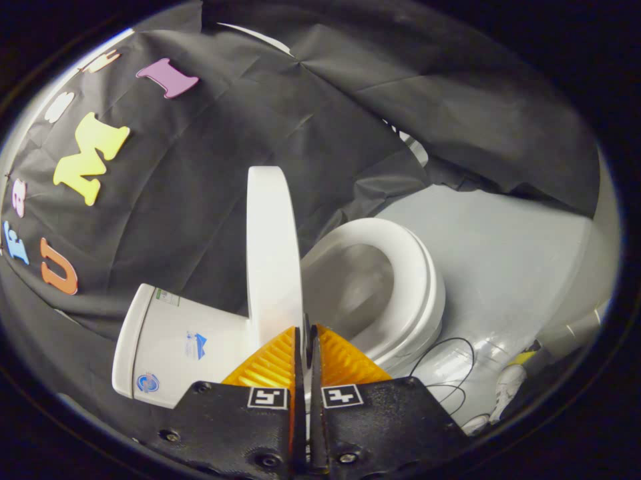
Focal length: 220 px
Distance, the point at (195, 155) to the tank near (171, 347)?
about 844 mm
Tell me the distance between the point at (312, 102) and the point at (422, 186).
about 738 mm
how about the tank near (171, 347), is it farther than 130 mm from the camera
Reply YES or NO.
YES
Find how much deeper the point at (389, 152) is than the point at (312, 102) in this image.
about 168 mm
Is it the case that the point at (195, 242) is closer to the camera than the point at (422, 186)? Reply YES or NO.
YES
